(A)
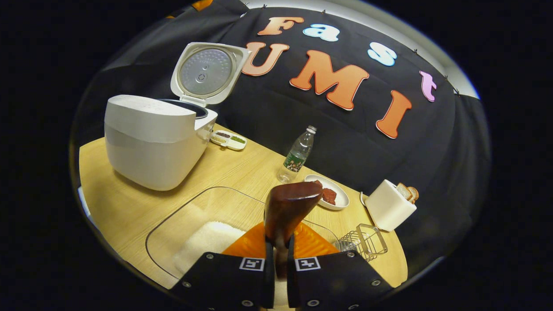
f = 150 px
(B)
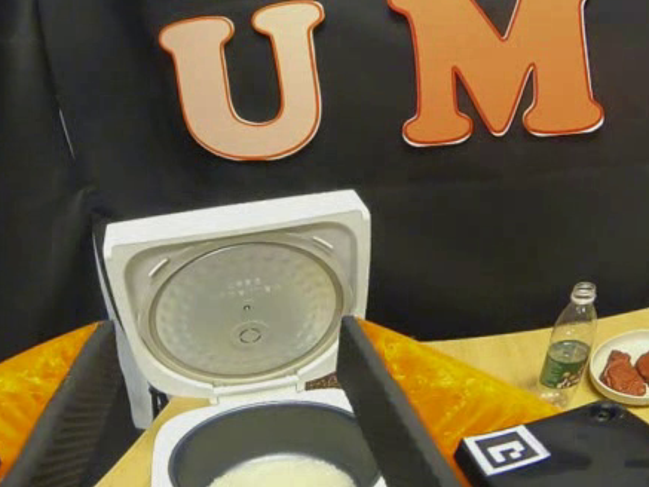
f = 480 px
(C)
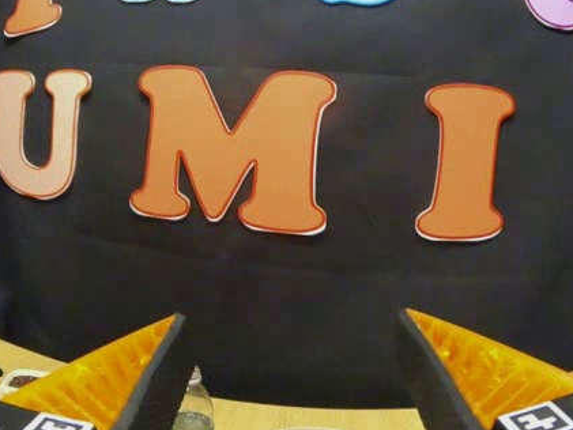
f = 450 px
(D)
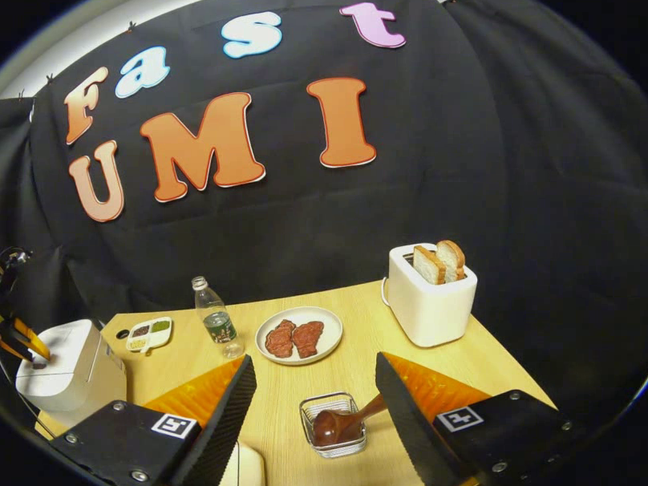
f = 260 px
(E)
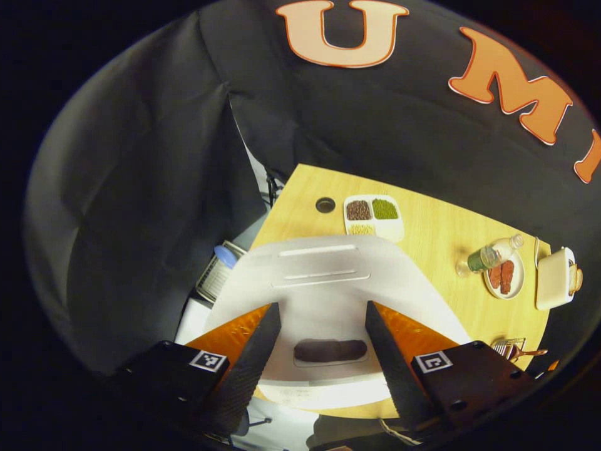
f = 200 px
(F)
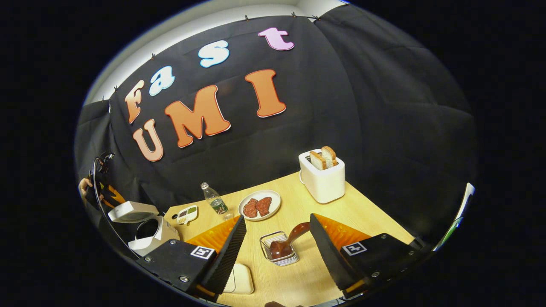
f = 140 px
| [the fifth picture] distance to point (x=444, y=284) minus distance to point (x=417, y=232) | -0.091 m |
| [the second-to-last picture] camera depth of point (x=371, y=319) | 0.133 m |
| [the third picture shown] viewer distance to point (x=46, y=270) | 0.910 m |
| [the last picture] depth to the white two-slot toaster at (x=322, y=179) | 0.429 m |
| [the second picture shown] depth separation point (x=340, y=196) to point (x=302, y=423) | 0.081 m |
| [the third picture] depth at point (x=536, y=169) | 0.746 m |
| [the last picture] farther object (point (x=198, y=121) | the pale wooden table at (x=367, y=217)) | point (x=198, y=121) |
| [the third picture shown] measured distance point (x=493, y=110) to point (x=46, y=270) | 1.026 m |
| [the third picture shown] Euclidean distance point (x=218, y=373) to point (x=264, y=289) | 0.245 m |
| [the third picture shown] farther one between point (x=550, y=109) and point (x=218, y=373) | point (x=218, y=373) |
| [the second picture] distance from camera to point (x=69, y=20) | 0.815 m |
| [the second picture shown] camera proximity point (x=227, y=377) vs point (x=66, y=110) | point (x=227, y=377) |
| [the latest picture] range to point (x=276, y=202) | 0.572 m |
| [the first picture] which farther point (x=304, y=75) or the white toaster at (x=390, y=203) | point (x=304, y=75) |
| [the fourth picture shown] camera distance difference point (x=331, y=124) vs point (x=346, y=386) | 0.294 m |
